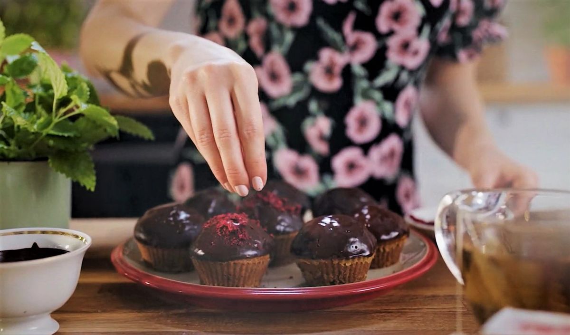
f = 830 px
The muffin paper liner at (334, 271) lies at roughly 71 centimeters from the camera.
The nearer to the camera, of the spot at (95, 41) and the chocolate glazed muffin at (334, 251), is the chocolate glazed muffin at (334, 251).
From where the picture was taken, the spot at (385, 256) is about 77 centimeters away.
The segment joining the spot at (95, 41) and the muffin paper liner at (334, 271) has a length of 44 centimeters.
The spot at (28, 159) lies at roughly 76 centimeters from the camera.
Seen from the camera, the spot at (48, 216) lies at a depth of 78 centimeters.
